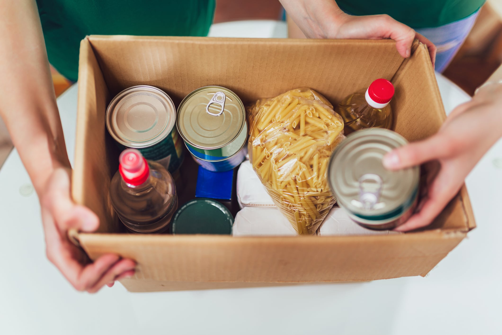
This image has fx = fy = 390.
Before I pick it up, is the bag of penne pasta at (295, 153) wider than 8 cm? yes
Which one is farther, camera-wise: the canned food tin at (373, 180) or the white paper-wrapped package at (344, 225)? white paper-wrapped package
What is the Euclidean distance between the plastic bottle of oil at (143, 194) and the bag of penne pasta at (295, 153)? Report lengths in cm. Just the number. 16.1
What is the Euclidean distance between the canned food tin at (373, 180) and the white paper-wrapped package at (344, 225)? Report lengths in cm. Just the number. 11.5
